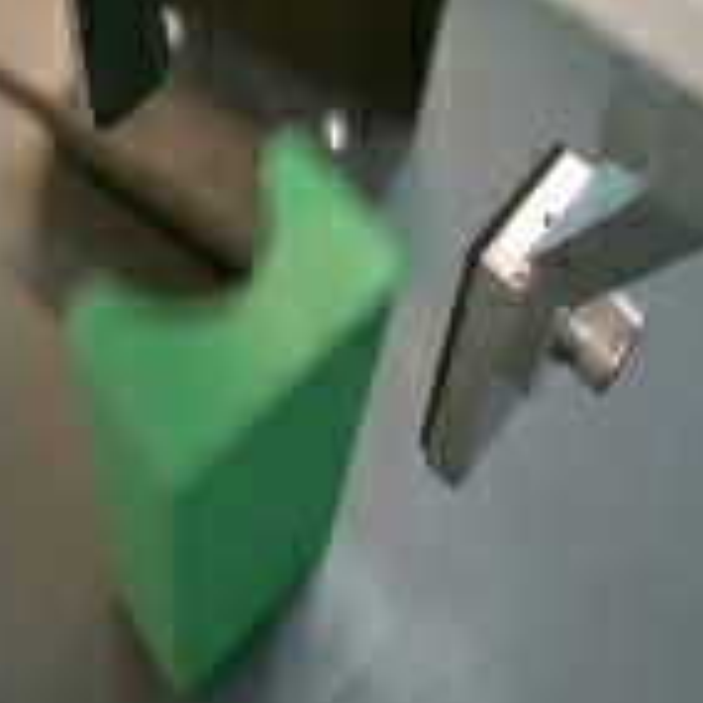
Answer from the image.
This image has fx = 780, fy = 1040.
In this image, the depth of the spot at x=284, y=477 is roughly 6.5 inches.
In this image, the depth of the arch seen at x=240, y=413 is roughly 5.3 inches.
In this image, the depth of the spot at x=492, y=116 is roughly 12.8 inches.
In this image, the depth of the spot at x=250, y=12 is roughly 12.2 inches.
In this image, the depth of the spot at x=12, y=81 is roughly 9.6 inches.
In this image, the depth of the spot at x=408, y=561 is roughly 9.3 inches.
